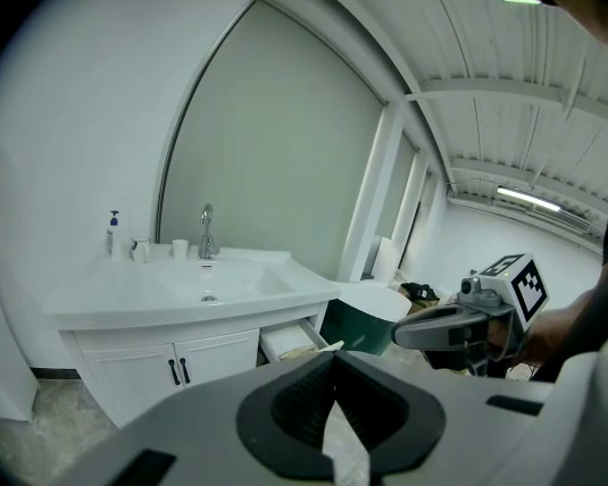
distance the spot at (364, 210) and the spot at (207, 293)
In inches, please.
The segment joining the spot at (364, 210) and the spot at (207, 293) has a length of 59.1in.
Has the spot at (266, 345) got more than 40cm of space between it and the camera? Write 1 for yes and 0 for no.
1
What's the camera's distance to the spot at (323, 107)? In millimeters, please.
Along the camera's viewing axis, the spot at (323, 107) is 1186mm out.
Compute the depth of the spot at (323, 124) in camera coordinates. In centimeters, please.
From the lens, the spot at (323, 124) is about 123.6cm away.
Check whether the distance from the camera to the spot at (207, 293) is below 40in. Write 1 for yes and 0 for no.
1
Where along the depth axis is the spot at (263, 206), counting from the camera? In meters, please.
From the lens, the spot at (263, 206) is about 1.149m away.
